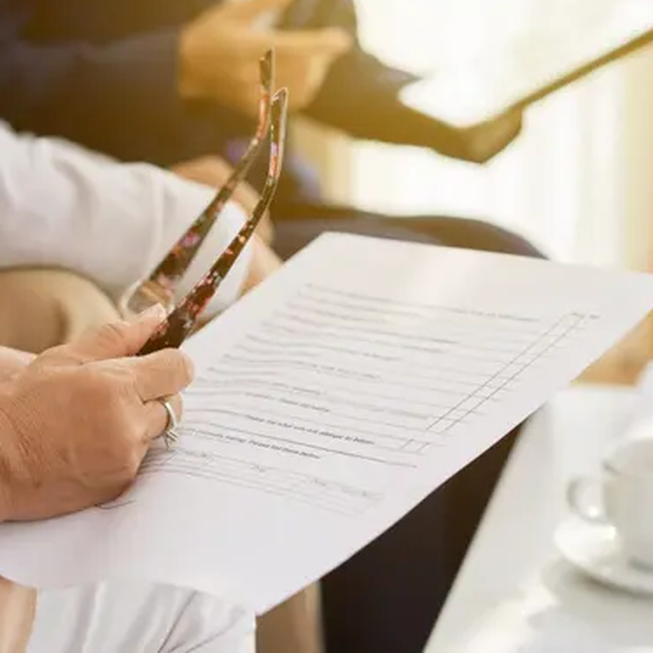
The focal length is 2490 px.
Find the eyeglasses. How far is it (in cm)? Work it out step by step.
Pixel: (205, 223)
Edges: (146, 352), (286, 90)
Size in the image = sqrt((286 - 146)^2 + (352 - 90)^2) = 297 px
True size: about 12.3 cm
Distance from the camera = focal length * true size / size in the image = 2490 * 12.3 / 297 = 103.1 cm
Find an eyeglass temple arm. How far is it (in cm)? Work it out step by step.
Pixel: (231, 254)
Edges: (151, 352), (287, 93)
Size in the image = sqrt((287 - 151)^2 + (352 - 93)^2) = 293 px
True size: about 11.9 cm
Distance from the camera = focal length * true size / size in the image = 2490 * 11.9 / 293 = 101.1 cm
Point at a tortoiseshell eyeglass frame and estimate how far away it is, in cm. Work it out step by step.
Pixel: (205, 219)
Edges: (135, 314), (272, 55)
Size in the image = sqrt((272 - 135)^2 + (314 - 55)^2) = 293 px
True size: about 13.3 cm
Distance from the camera = focal length * true size / size in the image = 2490 * 13.3 / 293 = 113.0 cm
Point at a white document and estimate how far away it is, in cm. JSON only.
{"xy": [331, 414], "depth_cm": 99.9}
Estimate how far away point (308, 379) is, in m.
1.028
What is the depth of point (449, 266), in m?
1.109
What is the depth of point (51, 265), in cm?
126.7
